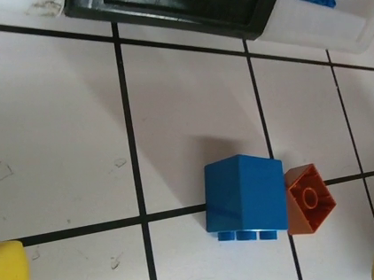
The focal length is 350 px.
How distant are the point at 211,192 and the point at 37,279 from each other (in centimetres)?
9.6

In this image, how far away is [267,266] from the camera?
21.2cm

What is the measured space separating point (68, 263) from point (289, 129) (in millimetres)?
172

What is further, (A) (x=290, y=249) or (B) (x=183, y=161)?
(A) (x=290, y=249)

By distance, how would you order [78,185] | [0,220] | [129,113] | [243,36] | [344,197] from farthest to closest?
[344,197]
[243,36]
[129,113]
[78,185]
[0,220]

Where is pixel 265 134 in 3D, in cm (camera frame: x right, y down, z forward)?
(5.4, -0.4, 24.1)

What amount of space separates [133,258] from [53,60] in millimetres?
106

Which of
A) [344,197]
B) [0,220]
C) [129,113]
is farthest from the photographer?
[344,197]

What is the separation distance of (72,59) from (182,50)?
7.1 centimetres

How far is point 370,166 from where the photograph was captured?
295 millimetres

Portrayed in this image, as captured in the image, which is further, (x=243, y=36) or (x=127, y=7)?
(x=243, y=36)

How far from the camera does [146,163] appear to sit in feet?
0.62

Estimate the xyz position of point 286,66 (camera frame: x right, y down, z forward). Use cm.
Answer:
(7.8, -5.8, 27.2)

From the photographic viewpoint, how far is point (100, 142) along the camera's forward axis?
17.8cm

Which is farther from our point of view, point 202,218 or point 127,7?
point 202,218

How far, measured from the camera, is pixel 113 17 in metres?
0.17

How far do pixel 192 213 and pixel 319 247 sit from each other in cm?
10.3

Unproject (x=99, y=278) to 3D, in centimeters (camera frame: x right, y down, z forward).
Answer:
(-4.0, 6.3, 16.1)

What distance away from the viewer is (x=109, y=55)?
0.634 feet

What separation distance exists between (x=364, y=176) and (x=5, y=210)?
10.39 inches

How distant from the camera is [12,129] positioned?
0.16 m

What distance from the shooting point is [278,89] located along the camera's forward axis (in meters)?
0.26

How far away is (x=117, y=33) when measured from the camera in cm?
20.0
